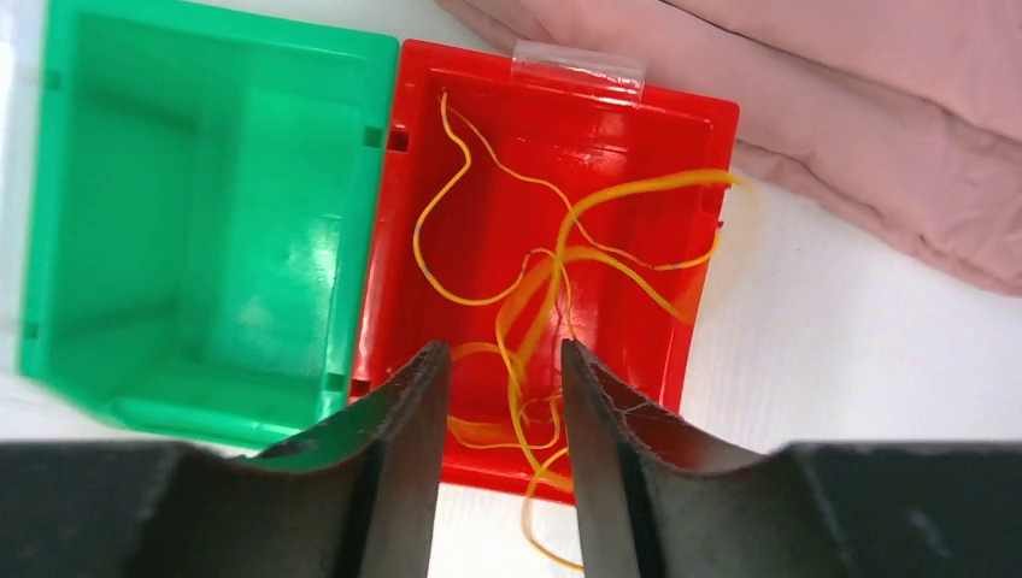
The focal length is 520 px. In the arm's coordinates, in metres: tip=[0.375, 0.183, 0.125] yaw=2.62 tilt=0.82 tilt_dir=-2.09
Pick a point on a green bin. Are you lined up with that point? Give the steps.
Green bin: at (215, 113)
Spot straight below the gripper: (506, 308)
Offset right in the image ≈ -0.141 m
Offset up in the image ≈ 0.095 m
Image right, in the arm's axes = (cos(yaw), sin(yaw)) = (cos(2.62), sin(2.62)) = (-0.867, 0.498)
Image up, in the arm's axes = (-sin(yaw), cos(yaw)) = (-0.498, -0.867)
Move = offset right × image right + offset up × image up = -0.141 × (-0.867, 0.498) + 0.095 × (-0.498, -0.867) = (0.075, -0.153) m
Target = tip + move = (0.375, 0.183) + (0.075, -0.153) = (0.450, 0.030) m
Distance to move = √(0.075² + (-0.153)²) = 0.170 m
Lined up (within 0.02 m)? 0.170 ≥ 0.02, so no
